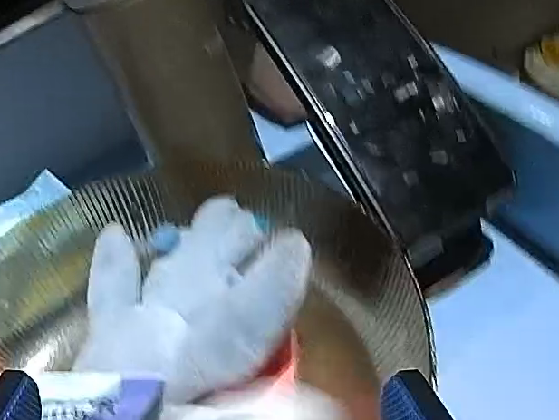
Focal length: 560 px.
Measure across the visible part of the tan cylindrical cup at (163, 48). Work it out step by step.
Actual span ≈ 6.1 cm
Edge pixels: (110, 72), (216, 25)
Apparent span = sqrt((216 - 110)^2 + (72 - 25)^2) = 116 px
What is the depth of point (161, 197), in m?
0.319
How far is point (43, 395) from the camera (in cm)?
22.8
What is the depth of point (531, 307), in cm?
24.8
